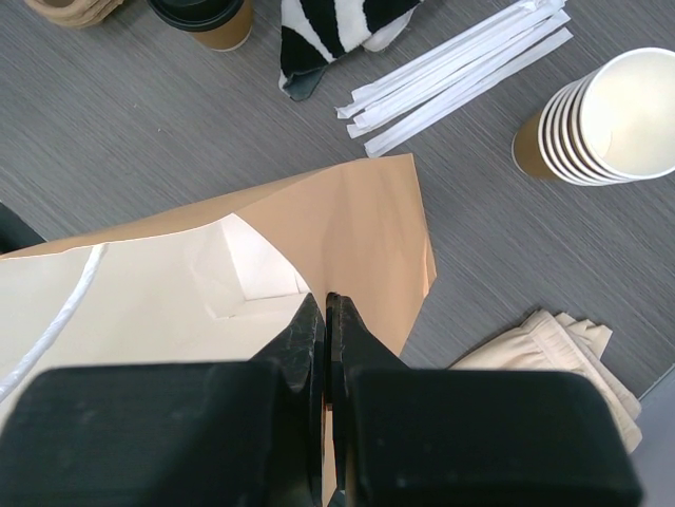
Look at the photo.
Prompt: Let me know the depth of the surface at [503, 50]. Roughly is fine.
Response: 42 cm

Prompt: Give the depth of the surface at [25, 128] relative to the camera. Roughly is fine.
Response: 43 cm

Prompt: What's the z-distance of the surface at [99, 142] from the camera? Roughly is fine.
Response: 43 cm

Prompt: How far are the surface at [427, 85] and the surface at [25, 128] from each other? Roughly is fine.
Response: 42 cm

Prompt: Tell me if the surface at [286, 346] is beyond 19 cm from the camera.
Response: Nope

Prompt: So how far is the surface at [503, 50] from the surface at [145, 22]? Roughly is fine.
Response: 37 cm

Prompt: Tell me how far into the scene the surface at [427, 85] sits, measured from the camera. Roughly is fine.
Response: 42 cm

Prompt: How much distance separates the camera from the surface at [145, 22]? Roughly is fine.
Response: 42 cm

